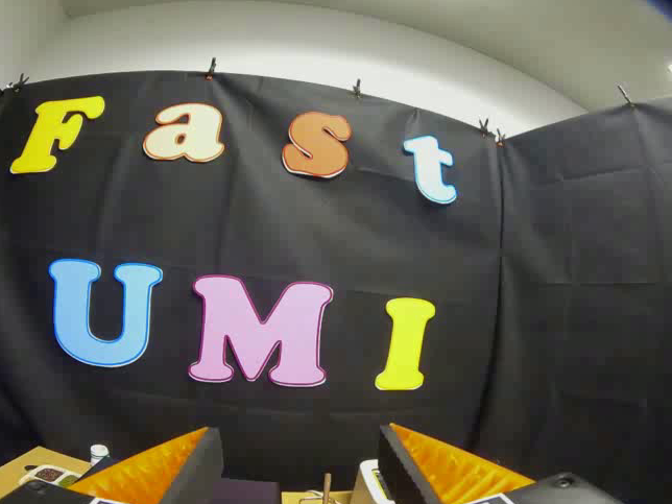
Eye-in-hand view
Estimate, in the real 3D scene, the distance from the wooden stick @ x=327, y=493 to pixel x=310, y=283. No need to be exact. Tell me briefly.
Answer:
23 in
For this image, determine the depth of the wooden stick @ x=327, y=493. No need to be exact. Answer in a sentence.
Answer:
It's about 20 in away.
distance from camera to pixel x=114, y=141? No need to be exact. Tell me briefly.
Answer:
32 in.
i need the depth for pixel x=277, y=499
No need to be exact. Tell me briefly.
Answer:
Close to 16 in.
Tell me how far it is between pixel x=114, y=141 and pixel x=414, y=112. No need to be exact. Tell me briefly.
Answer:
Estimated: 41 in.
